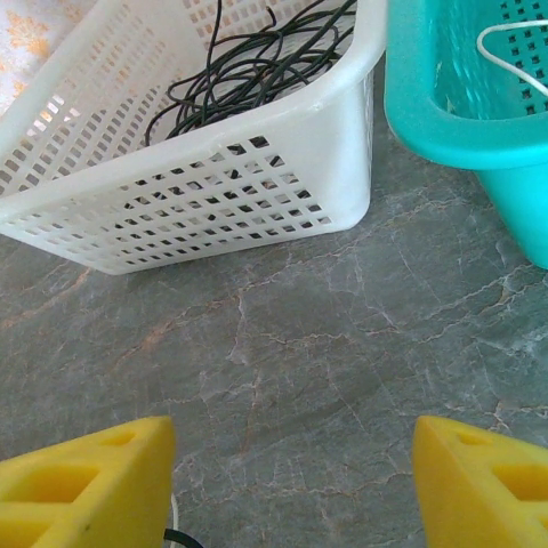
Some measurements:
> To drag the white basket located at x=151, y=217 away from the centre of the photo, which way should it be pulled, left or right?
left
> Moving sideways at a steady speed, the white basket located at x=151, y=217 would exit the picture slowest by heading which way, left or right?
right
> Suppose a half-photo thumbnail must include the part of the teal basket located at x=494, y=147. Which half, left or right, should it show?
right
